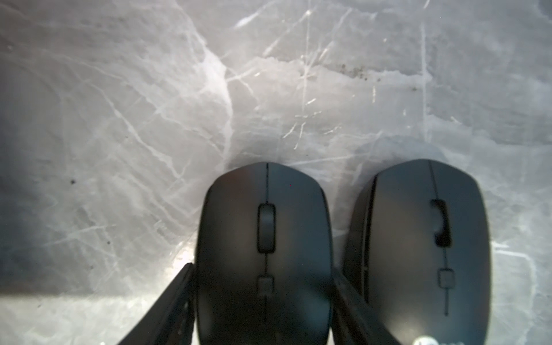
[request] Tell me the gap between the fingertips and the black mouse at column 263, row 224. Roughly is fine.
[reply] ~0.03 m
